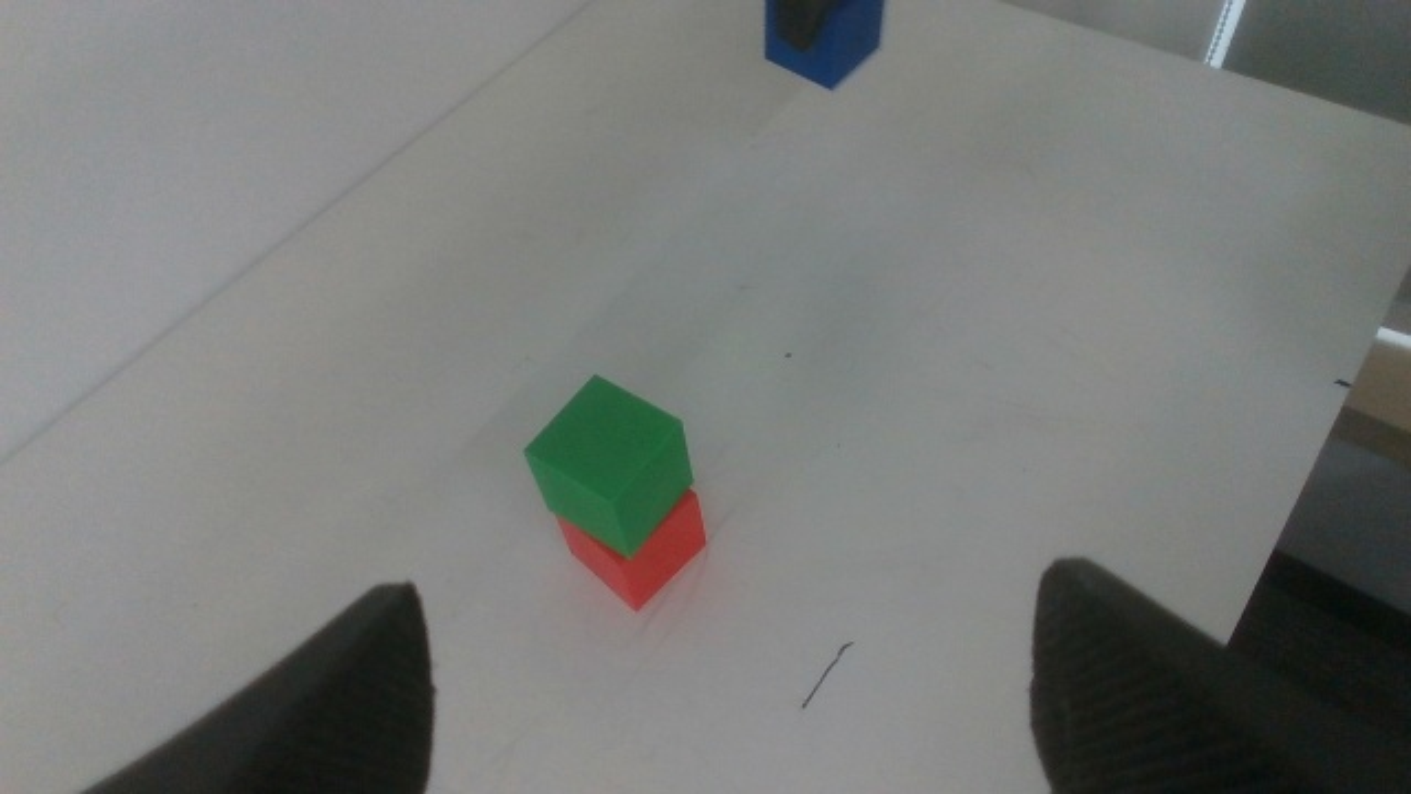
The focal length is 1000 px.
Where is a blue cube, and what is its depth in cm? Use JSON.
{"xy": [849, 45], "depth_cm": 48.3}
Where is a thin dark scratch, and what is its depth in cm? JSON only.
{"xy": [823, 676], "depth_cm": 46.9}
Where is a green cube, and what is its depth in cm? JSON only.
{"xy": [607, 459], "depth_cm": 41.9}
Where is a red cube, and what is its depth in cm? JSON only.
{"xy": [647, 556], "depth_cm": 46.8}
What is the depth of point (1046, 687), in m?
0.115
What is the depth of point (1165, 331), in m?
0.565
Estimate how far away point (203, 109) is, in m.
0.598
